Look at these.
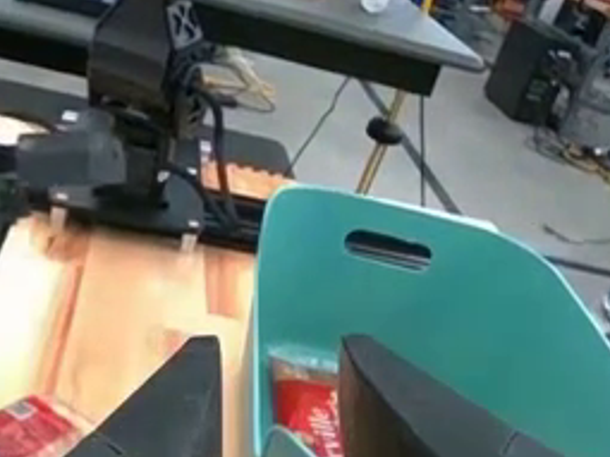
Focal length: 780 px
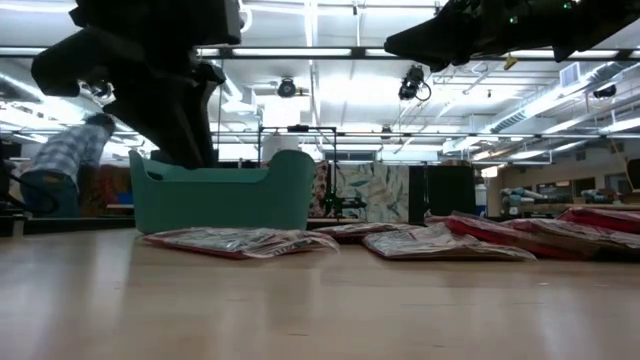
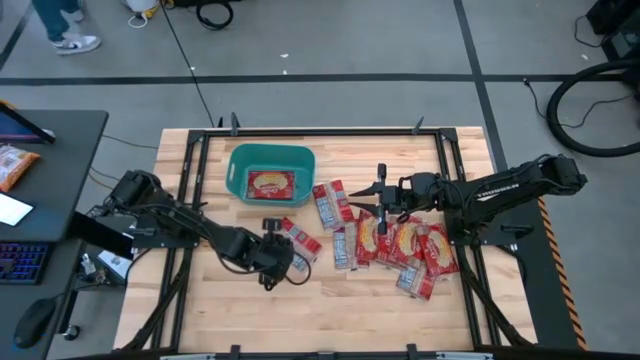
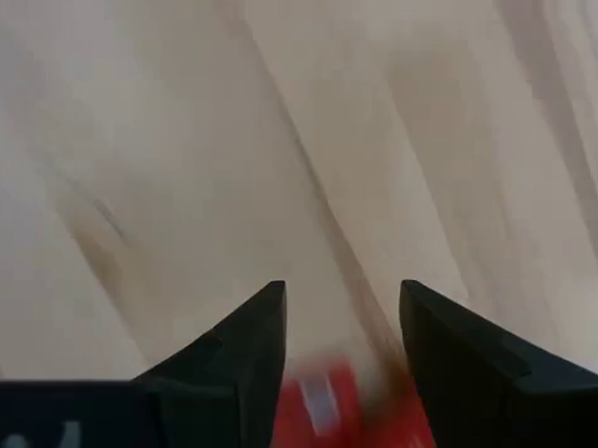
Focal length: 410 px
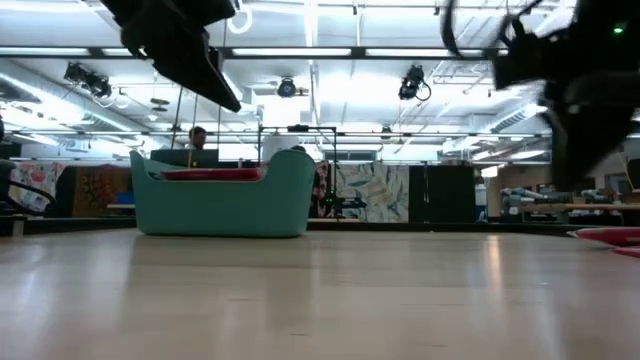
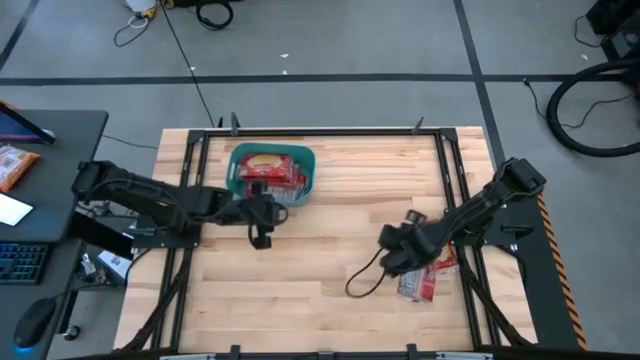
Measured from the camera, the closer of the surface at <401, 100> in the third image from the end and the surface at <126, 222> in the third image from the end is the surface at <126, 222> in the third image from the end.
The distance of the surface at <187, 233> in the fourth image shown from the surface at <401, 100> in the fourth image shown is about 4.2 inches.
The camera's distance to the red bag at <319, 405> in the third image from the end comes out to 6.8 inches.
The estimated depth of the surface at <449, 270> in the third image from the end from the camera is 7.3 inches.
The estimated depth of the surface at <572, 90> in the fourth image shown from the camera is 7.8 inches.
